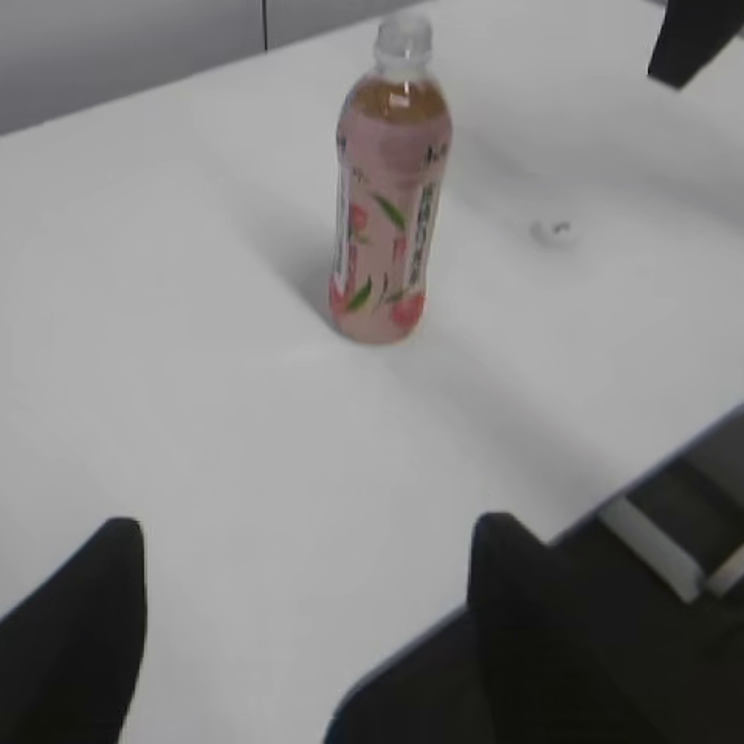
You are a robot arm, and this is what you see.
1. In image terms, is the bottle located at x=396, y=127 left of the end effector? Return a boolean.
False
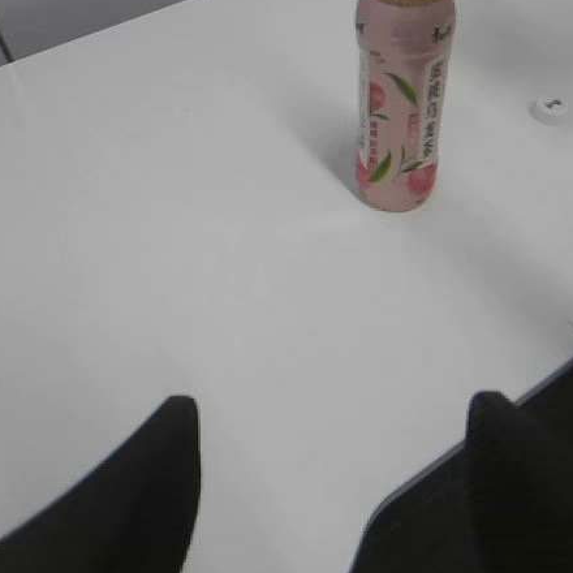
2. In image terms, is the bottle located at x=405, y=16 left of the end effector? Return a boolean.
False
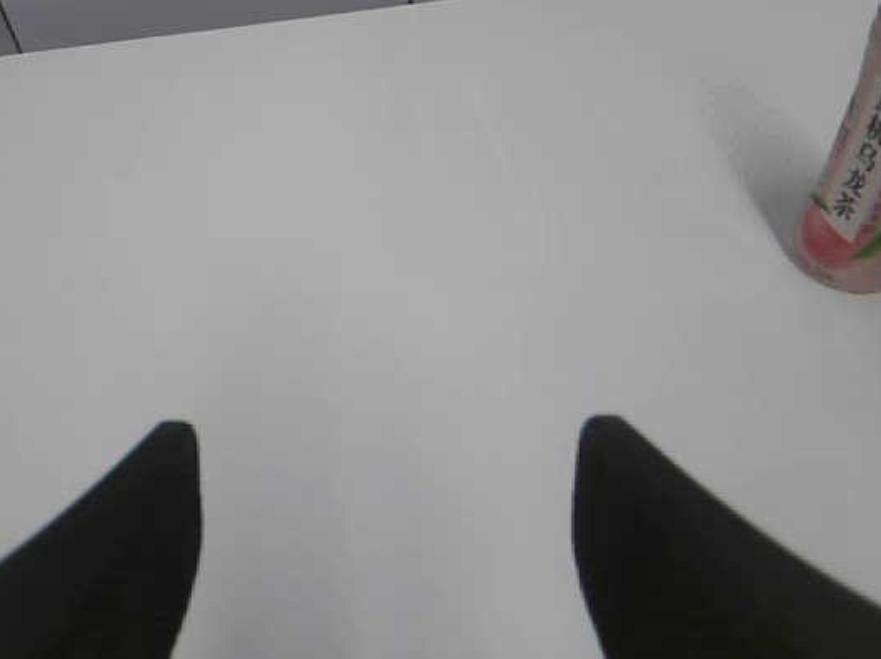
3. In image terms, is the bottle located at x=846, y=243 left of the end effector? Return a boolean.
False
